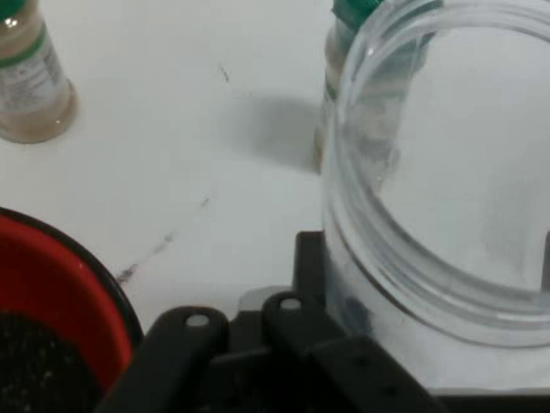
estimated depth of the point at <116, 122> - 36.6cm.
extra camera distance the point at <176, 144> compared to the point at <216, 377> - 22.4cm.
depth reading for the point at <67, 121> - 36.2cm.
